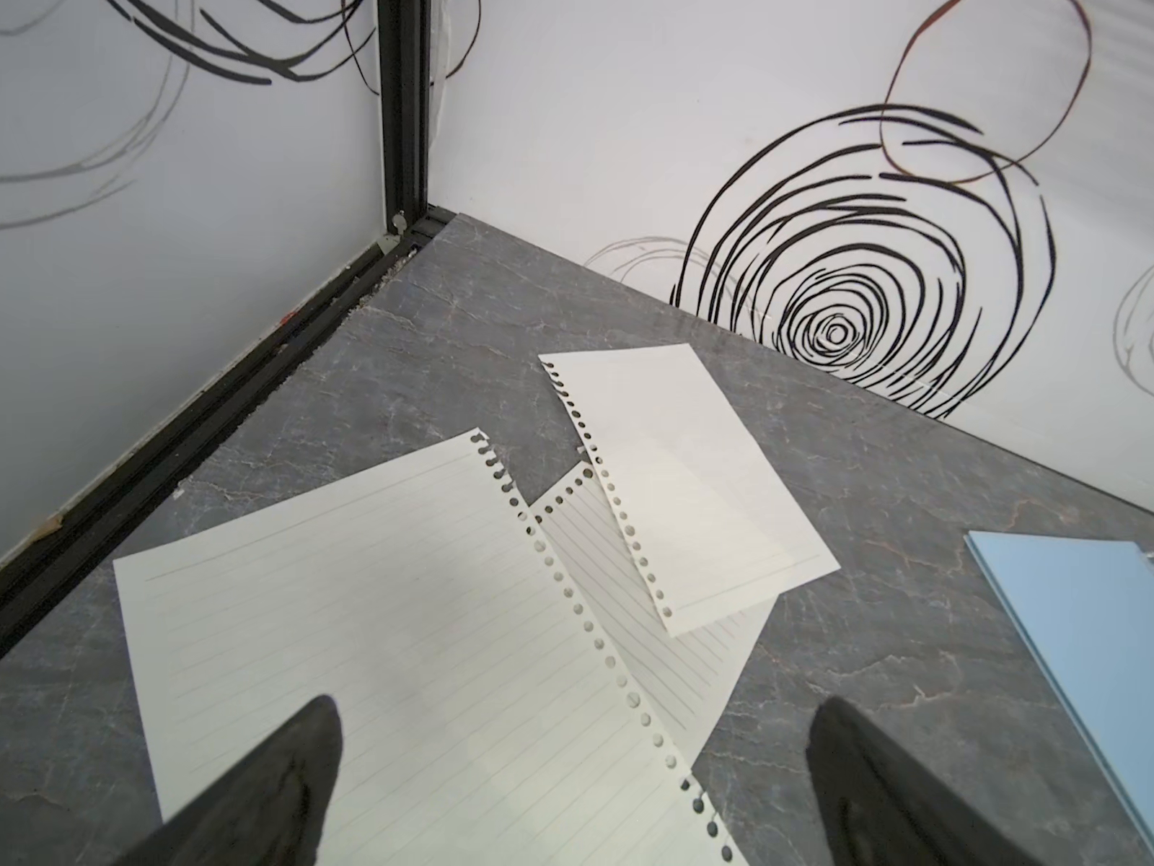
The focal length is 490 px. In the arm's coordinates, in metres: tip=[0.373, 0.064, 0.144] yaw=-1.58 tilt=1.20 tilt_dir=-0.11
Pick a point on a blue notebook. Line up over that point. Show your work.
Blue notebook: pixel (1110, 680)
Spot straight below the gripper: (488, 803)
Gap right in the picture ≈ 0.402 m
Gap up in the picture ≈ 0.074 m
Picture right, in the arm's axes = (cos(yaw), sin(yaw)) = (cos(-1.58), sin(-1.58)) = (-0.009, -1.000)
Picture up, in the arm's axes = (-sin(yaw), cos(yaw)) = (1.000, -0.009)
Move = gap right * picture right + gap up * picture up = 0.402 * (-0.009, -1.000) + 0.074 * (1.000, -0.009) = (0.070, -0.403) m
New position = tip + move = (0.373, 0.064) + (0.070, -0.403) = (0.443, -0.339) m
Distance to move = sqrt(0.070^2 + (-0.403)^2) = 0.409 m
Lined up to begin with (within 0.02 m)? 0.409 >= 0.02, so no
